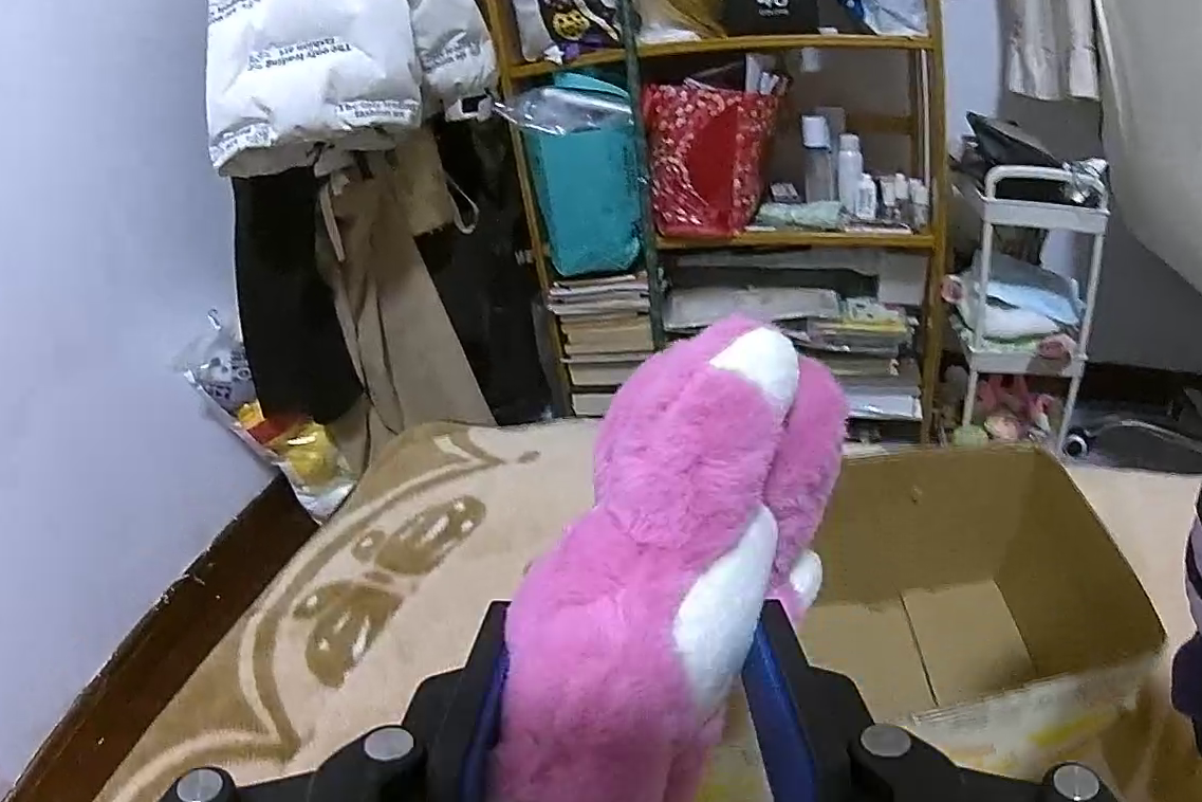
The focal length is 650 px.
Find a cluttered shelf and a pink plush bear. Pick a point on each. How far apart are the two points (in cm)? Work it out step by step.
Cluttered shelf: pixel (752, 206), depth: about 100.5 cm
Pink plush bear: pixel (678, 598), depth: about 9.8 cm
Difference in the image plane: about 46.1 cm
Depth difference = 100.5 - 9.8 = 90.7 cm
Distance = sqrt(difference in the image plane^2 + depth difference^2) = sqrt(46.1^2 + 90.7^2) = 101.7 cm
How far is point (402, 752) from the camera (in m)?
0.074
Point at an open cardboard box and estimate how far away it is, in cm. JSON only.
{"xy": [974, 608], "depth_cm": 35.5}
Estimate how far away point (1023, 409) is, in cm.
110.1
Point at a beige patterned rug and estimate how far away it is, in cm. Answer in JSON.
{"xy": [392, 608], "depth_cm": 43.7}
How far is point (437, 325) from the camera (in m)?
1.099
